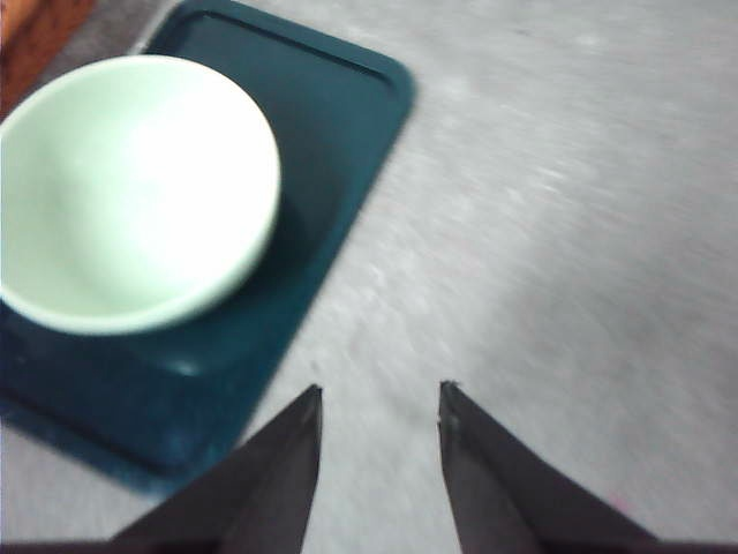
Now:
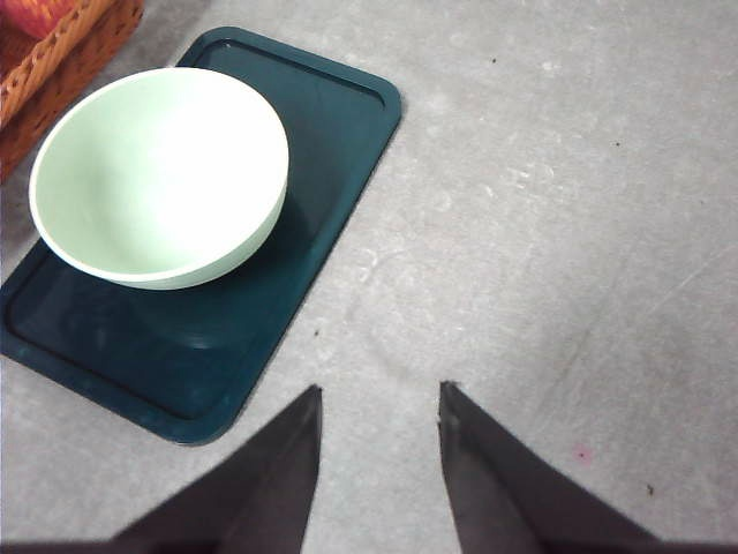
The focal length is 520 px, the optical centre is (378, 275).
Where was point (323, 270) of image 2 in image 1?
[322, 292]
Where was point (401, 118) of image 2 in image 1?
[412, 106]
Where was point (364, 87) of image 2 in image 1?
[369, 68]
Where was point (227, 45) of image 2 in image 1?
[207, 17]
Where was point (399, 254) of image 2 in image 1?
[409, 272]
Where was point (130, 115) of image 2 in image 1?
[92, 113]
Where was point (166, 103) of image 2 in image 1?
[133, 97]
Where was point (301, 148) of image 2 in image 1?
[295, 143]
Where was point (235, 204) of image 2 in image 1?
[219, 215]
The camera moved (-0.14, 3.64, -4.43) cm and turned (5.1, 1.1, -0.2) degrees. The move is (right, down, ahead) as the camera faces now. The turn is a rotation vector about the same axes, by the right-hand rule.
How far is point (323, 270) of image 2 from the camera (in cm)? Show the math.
In image 1: (322, 292)
Lens distortion: small
Corrected for the turn = (322, 292) rotated by (-5.1, -1.1, 0.2) degrees = (311, 338)
Shift in y = 338 − 270 = 68 px
Pixels from centre = 338 − 275 = 63 px
Depth = (focal length × move down − pixels from centre × move ahead) ÷ shift = (520 × 3.64 − 63 × (-4.43)) ÷ 68 = (1892.8 − (-279.09)) ÷ 68 = 2171.89 ÷ 68 = 31.9 cm
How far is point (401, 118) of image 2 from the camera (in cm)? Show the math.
In image 1: (412, 106)
Lens distortion: small
Corrected for the turn = (412, 106) rotated by (-5.1, -1.1, 0.2) degrees = (402, 156)
Shift in y = 156 − 118 = 38 px
Pixels from centre = 156 − 275 = -119 px
Depth = (focal length × move down − pixels from centre × move ahead) ÷ shift = (520 × 3.64 − (-119) × (-4.43)) ÷ 38 = (1892.8 − 527.17) ÷ 38 = 1365.63 ÷ 38 = 35.9 cm
